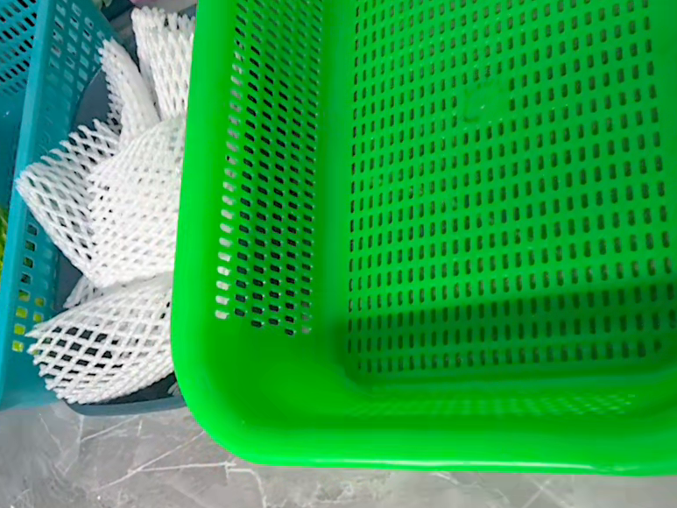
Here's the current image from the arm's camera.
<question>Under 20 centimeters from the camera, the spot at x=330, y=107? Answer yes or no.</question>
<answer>no</answer>
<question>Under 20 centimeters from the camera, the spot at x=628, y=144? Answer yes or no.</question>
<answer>no</answer>
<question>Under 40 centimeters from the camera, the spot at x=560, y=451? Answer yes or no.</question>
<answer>yes</answer>
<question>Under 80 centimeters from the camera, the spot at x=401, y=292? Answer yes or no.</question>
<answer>yes</answer>
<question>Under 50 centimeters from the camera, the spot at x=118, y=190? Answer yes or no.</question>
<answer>yes</answer>
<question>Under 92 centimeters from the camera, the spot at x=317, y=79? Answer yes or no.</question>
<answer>yes</answer>
